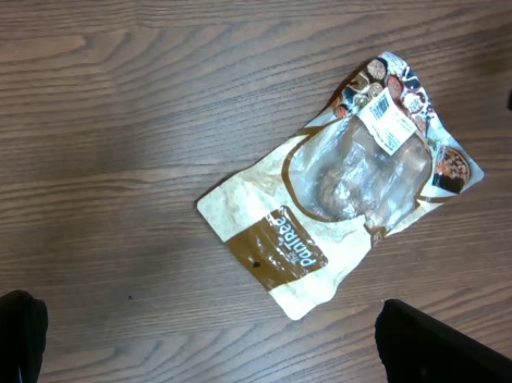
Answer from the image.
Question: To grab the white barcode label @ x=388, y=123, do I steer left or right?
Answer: right

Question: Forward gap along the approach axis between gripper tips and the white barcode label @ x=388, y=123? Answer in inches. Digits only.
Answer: 9.6

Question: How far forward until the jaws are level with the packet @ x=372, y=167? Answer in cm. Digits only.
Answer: 22.7

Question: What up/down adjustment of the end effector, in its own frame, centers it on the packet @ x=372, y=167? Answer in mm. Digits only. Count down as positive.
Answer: 52

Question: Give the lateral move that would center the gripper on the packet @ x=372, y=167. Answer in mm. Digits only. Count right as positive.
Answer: 148

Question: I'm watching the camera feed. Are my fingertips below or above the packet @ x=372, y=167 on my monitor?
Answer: below

